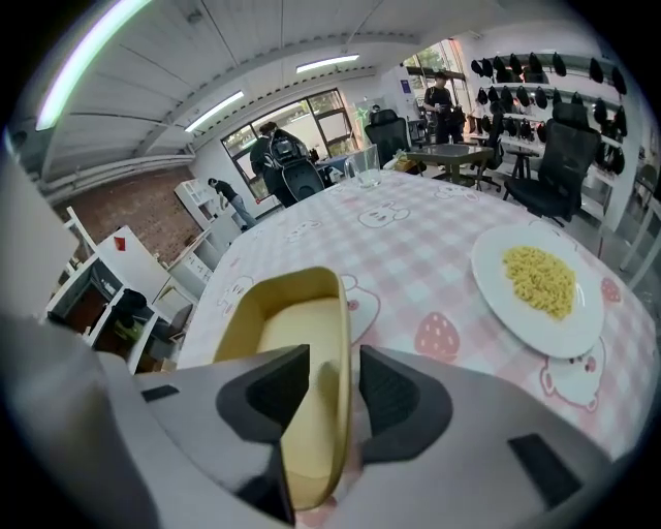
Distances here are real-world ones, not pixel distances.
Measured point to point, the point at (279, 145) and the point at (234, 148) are 3.95 m apart.
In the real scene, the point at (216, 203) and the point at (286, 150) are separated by 3.68 m, point to point.
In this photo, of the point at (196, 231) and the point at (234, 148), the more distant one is the point at (234, 148).
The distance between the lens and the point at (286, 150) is 1.20 m.
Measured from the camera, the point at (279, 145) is 1.17 m away.
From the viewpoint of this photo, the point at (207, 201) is 3.19 m away.
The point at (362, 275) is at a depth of 0.19 m.
